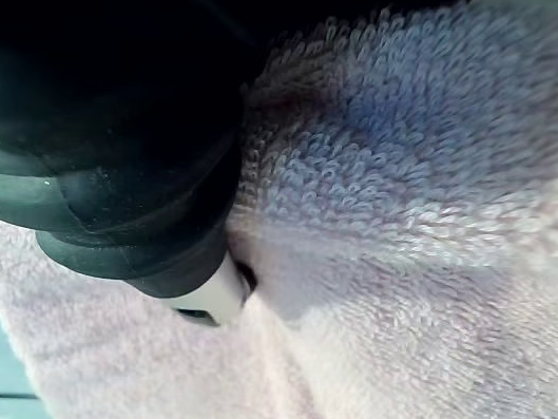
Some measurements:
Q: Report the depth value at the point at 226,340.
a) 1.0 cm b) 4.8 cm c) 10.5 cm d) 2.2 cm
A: c)
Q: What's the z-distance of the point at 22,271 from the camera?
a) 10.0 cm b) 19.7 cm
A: a)
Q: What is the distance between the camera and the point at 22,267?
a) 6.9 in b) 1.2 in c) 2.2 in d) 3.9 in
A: d)
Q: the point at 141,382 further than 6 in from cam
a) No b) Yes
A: a)
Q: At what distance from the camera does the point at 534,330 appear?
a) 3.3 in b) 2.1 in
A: a)
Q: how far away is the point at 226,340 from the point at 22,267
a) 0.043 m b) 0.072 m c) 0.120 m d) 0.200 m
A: b)
